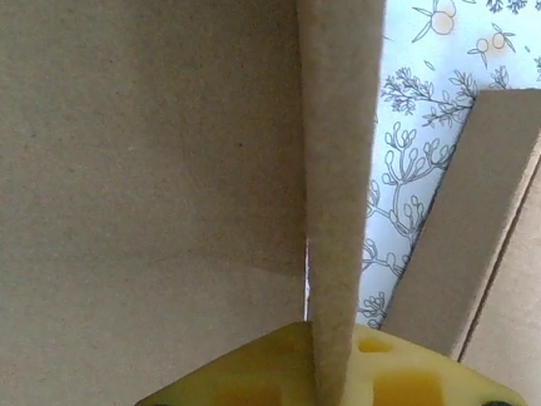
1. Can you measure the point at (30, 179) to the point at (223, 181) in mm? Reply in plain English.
As the crow flies, the point at (30, 179) to the point at (223, 181) is 49 mm.
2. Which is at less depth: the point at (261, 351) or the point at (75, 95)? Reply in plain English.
Out of the point at (261, 351) and the point at (75, 95), closest to the camera is the point at (261, 351).
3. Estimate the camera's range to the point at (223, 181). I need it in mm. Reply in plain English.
From the lens, the point at (223, 181) is about 130 mm away.
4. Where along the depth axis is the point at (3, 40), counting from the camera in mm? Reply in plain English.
Relative to the camera, the point at (3, 40) sits at a depth of 116 mm.
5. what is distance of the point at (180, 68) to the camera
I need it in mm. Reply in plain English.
The camera sees the point at (180, 68) at a depth of 117 mm.
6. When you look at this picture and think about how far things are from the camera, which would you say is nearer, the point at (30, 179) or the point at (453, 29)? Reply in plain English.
In this photo, of the point at (30, 179) and the point at (453, 29), the one closer to the camera is the point at (30, 179).
